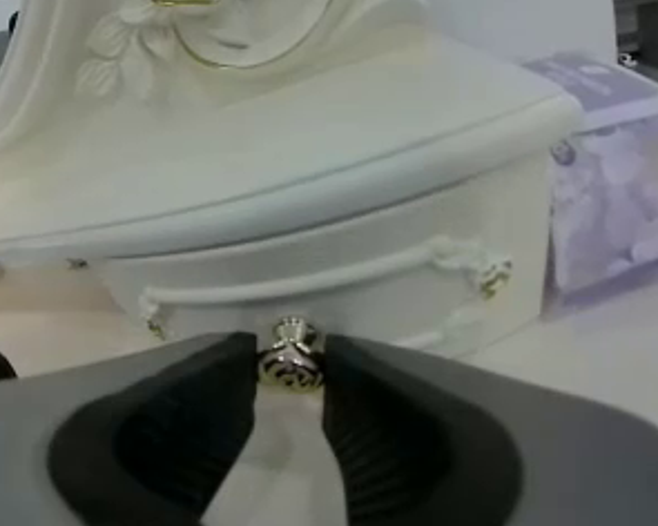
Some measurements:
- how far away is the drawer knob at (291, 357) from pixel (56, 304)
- ~0.277 metres
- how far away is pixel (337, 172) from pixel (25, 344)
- ~0.315 metres
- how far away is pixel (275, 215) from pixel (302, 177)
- ~0.012 metres
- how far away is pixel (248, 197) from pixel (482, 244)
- ~0.078 metres
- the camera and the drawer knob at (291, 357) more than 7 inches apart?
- No
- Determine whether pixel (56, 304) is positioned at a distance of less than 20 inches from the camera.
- Yes
